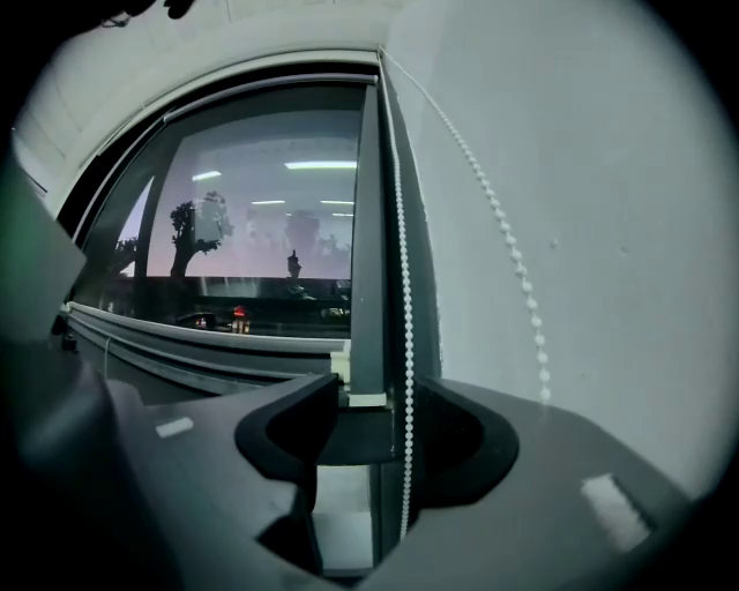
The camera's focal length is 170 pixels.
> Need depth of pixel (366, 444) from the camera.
13.9cm
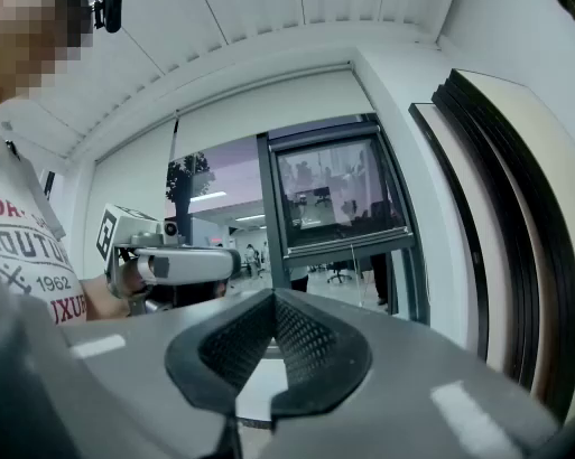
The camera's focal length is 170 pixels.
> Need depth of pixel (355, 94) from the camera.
103.0cm
